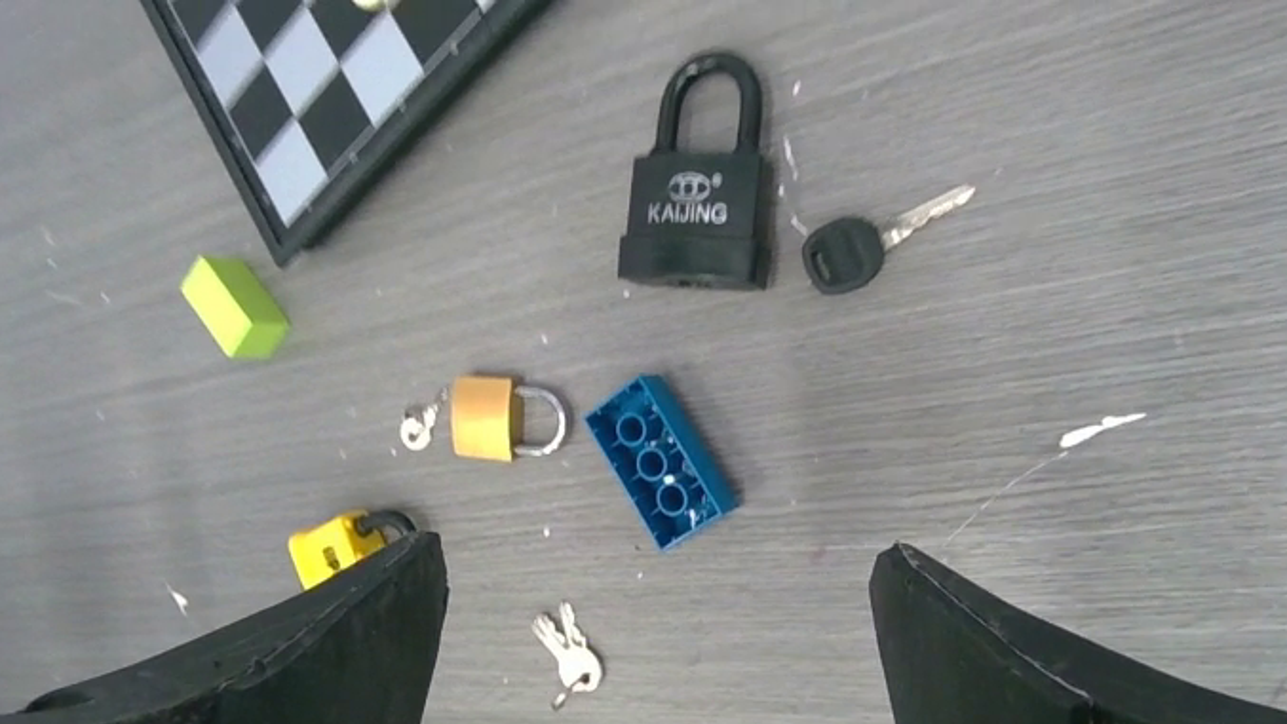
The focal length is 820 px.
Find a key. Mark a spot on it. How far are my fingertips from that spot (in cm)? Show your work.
Where the fingertips would meet: pixel (656, 552), depth ≈ 14.9 cm
Key: pixel (559, 635), depth ≈ 37.4 cm
Ahead = object depth - fingertip depth = 37.4 - 14.9 = 22.5 cm
Right of the fingertips ≈ -4.9 cm
Down from the fingertips ≈ 6.4 cm
Straight-line distance = sqrt(ahead^2 + right^2 + down^2) = sqrt(22.5^2 + (-4.9)^2 + 6.4^2) = 23.9 cm
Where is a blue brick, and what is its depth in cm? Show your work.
Pixel: (683, 495)
Edges: (618, 392), (702, 529)
Span in the image = sqrt((702 - 618)^2 + (529 - 392)^2) = 161 px
True span ≈ 6.5 cm
Distance = focal length * true span / span in the image = 820 * 6.5 / 161 = 33.1 cm
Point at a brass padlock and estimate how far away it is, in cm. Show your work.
Pixel: (487, 398)
Edges: (507, 379), (507, 460)
Span in the image = 460 - 379 = 81 px
True span ≈ 3.6 cm
Distance = focal length * true span / span in the image = 820 * 3.6 / 81 = 36.4 cm
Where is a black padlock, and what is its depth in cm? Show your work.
Pixel: (694, 246)
Edges: (694, 285), (699, 55)
Span in the image = sqrt((699 - 694)^2 + (285 - 55)^2) = 230 px
True span ≈ 9.1 cm
Distance = focal length * true span / span in the image = 820 * 9.1 / 230 = 32.4 cm
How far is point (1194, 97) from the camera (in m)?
0.26
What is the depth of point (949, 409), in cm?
29.6
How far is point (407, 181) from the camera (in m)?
0.39
